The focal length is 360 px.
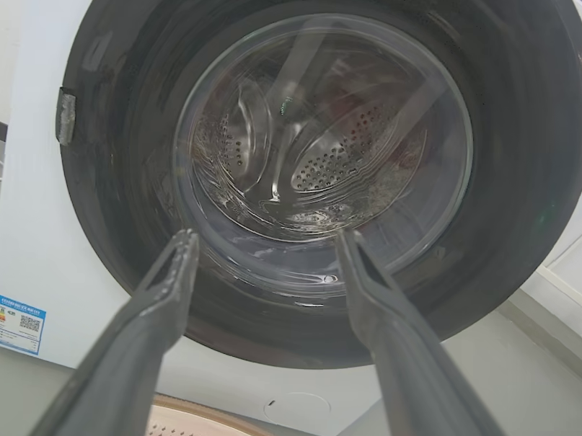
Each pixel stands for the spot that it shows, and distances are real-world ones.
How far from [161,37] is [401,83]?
0.753 ft

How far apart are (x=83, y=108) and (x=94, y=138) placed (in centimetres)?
3.0

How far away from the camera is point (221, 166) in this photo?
42.3 centimetres

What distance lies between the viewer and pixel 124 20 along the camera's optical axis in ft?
0.926

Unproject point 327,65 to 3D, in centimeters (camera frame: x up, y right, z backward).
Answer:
(15.3, 3.7, -35.3)

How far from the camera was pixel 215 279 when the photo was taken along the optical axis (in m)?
0.444

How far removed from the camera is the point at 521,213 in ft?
1.217

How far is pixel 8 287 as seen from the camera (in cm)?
47.0

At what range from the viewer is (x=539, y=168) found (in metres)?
0.344

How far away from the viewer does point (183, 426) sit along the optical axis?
0.467 meters

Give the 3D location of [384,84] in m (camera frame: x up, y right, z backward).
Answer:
(0.137, 0.095, -0.362)

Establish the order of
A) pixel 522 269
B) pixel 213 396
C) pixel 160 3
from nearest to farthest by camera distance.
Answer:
pixel 160 3 → pixel 522 269 → pixel 213 396

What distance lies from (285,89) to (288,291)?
0.249 metres

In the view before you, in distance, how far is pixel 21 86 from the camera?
12.83 inches

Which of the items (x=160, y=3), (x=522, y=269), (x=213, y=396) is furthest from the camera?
(x=213, y=396)

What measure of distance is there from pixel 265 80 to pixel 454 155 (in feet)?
0.697

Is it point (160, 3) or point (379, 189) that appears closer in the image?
point (160, 3)

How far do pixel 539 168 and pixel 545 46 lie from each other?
0.376 feet

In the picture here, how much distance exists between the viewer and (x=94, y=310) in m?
0.495

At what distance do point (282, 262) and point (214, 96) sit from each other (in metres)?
0.226

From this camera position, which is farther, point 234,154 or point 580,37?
point 234,154

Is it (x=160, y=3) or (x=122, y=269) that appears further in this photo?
(x=122, y=269)

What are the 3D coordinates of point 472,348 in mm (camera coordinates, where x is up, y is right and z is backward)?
(-449, 624, -1224)
